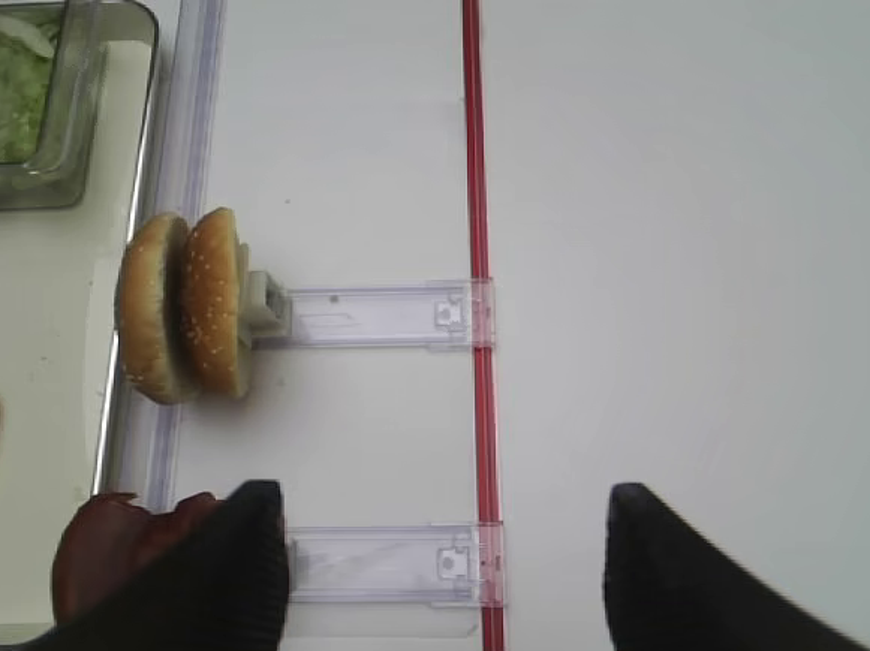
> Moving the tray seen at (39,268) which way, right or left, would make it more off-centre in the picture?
left
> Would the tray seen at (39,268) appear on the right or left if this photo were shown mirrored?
right
